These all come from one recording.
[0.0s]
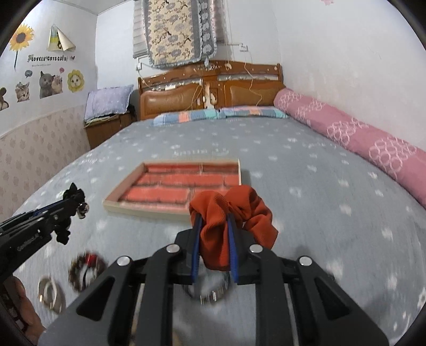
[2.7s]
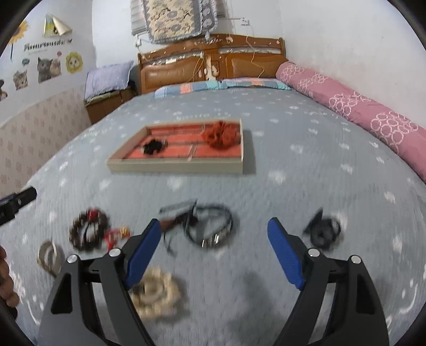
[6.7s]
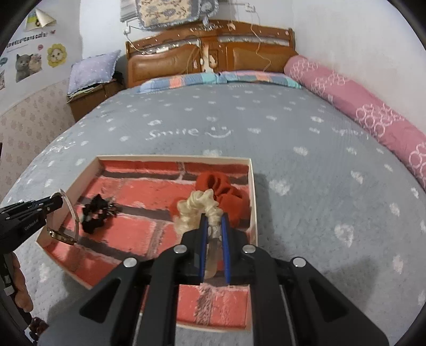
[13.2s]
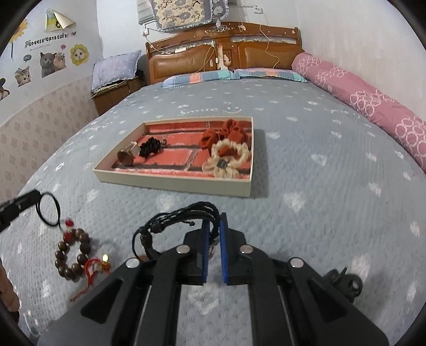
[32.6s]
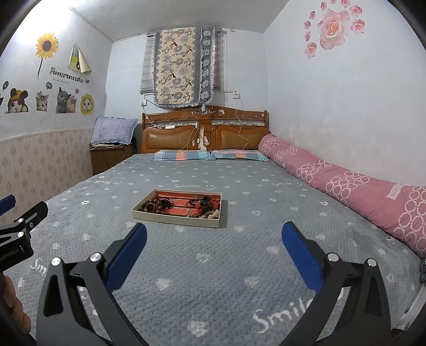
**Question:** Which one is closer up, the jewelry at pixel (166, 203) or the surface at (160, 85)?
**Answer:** jewelry at pixel (166, 203)

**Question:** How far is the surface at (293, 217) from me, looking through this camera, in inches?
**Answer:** 23.0

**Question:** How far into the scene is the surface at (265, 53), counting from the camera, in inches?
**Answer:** 77.8

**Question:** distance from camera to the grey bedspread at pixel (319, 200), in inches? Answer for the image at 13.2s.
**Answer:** 8.5

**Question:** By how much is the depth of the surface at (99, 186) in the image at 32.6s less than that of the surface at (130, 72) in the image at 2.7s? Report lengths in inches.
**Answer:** 28.9

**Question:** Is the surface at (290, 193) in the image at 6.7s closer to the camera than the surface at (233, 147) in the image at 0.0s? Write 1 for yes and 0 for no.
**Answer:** 1

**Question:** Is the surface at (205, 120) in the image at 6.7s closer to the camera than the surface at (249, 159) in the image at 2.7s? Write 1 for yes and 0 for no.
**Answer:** 0

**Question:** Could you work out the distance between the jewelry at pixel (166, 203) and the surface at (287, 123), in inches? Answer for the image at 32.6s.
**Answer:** 64.5

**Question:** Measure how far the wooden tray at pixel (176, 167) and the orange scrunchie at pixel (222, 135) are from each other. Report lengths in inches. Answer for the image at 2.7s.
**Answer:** 5.8

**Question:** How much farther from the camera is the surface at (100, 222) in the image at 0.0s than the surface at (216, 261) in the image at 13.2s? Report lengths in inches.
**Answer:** 5.7

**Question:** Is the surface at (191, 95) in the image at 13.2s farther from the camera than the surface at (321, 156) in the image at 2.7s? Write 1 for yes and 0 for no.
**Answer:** 1

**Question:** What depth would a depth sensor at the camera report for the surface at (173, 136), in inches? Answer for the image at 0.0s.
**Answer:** 39.0

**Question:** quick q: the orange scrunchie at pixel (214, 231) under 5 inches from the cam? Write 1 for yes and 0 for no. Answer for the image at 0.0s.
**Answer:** 1

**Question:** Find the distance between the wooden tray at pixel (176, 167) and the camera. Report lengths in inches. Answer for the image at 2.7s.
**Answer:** 12.7

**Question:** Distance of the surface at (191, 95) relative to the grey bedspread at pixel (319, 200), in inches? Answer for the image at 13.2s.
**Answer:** 32.6

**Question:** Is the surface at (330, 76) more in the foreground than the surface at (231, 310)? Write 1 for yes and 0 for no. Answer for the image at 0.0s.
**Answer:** 0

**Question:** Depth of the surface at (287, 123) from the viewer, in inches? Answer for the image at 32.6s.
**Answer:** 66.8

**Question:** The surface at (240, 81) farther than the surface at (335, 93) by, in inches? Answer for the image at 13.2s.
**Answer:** 15.0

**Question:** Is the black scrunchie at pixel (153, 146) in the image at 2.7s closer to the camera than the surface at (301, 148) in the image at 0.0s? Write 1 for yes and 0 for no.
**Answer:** 1

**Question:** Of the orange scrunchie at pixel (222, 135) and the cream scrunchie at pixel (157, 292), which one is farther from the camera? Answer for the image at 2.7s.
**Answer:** orange scrunchie

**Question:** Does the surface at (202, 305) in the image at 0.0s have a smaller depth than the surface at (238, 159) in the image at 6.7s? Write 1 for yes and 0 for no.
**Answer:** 1

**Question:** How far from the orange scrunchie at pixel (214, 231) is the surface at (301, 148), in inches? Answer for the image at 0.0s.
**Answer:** 27.5

